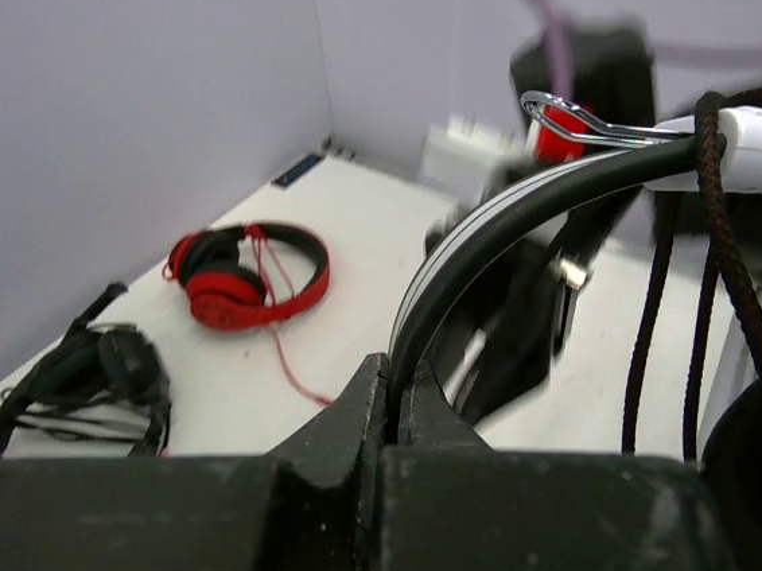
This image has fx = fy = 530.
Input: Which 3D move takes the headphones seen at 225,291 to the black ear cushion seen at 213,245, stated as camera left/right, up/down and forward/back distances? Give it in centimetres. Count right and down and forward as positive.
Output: [-3.1, -5.7, 4.4]
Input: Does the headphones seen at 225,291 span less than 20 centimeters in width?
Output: yes
